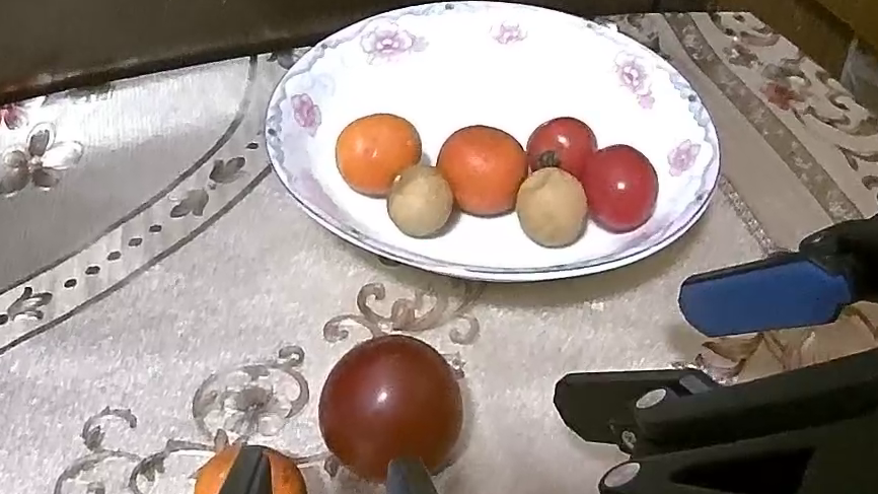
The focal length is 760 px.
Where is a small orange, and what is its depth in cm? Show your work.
Location: (377, 147)
Endpoints: (346, 180), (406, 120)
Span in the image = √((406 − 346)² + (180 − 120)²) = 85 px
Actual span ≈ 3.3 cm
Depth = focal length × actual span / span in the image = 760 × 3.3 / 85 = 29.5 cm
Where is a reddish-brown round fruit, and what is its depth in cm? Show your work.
Location: (388, 399)
Endpoints: (319, 420), (460, 394)
Span in the image = √((460 − 319)² + (420 − 394)²) = 143 px
Actual span ≈ 4.0 cm
Depth = focal length × actual span / span in the image = 760 × 4.0 / 143 = 21.3 cm
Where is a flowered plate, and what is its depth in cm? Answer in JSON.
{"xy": [439, 65], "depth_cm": 34.5}
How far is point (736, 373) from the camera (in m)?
0.236
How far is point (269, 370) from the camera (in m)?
0.253
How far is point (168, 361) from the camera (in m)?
0.258
